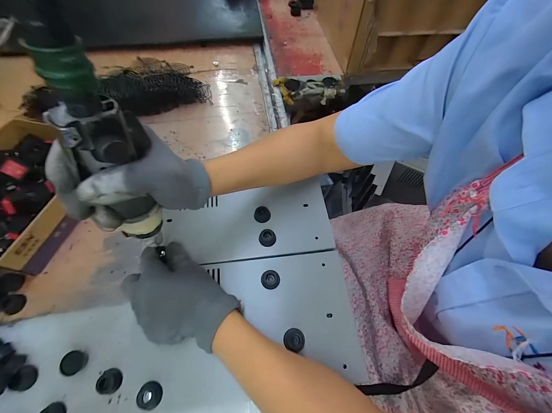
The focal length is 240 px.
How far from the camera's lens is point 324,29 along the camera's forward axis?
0.655 metres

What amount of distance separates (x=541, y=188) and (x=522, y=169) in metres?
0.015

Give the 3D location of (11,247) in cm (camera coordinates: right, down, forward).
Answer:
(-31.9, 5.0, 28.8)

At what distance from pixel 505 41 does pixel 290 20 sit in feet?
2.223

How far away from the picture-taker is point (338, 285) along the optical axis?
1.044 ft

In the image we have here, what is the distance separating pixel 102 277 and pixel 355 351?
1.133 feet

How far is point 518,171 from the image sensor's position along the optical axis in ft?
0.497

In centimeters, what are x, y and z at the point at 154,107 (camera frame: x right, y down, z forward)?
(-24.0, -19.7, 47.2)

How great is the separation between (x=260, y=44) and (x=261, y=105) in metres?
0.209

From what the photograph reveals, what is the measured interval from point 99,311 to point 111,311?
15 mm

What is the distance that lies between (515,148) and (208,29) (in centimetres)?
71.3

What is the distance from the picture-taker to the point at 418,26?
503 mm

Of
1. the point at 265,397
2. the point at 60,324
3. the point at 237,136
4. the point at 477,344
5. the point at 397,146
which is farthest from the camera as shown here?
the point at 237,136

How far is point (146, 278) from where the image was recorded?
0.841 feet

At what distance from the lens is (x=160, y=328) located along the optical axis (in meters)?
0.246

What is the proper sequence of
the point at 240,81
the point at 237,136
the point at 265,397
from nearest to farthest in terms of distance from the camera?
1. the point at 265,397
2. the point at 237,136
3. the point at 240,81

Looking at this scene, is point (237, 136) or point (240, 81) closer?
point (237, 136)

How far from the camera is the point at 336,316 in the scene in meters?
0.301

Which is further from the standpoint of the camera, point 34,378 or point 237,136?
point 237,136

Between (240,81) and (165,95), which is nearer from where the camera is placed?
(165,95)

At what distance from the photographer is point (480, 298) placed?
194 millimetres

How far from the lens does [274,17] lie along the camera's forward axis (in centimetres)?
67.9

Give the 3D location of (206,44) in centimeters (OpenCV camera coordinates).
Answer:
(-16.8, -39.1, 57.6)
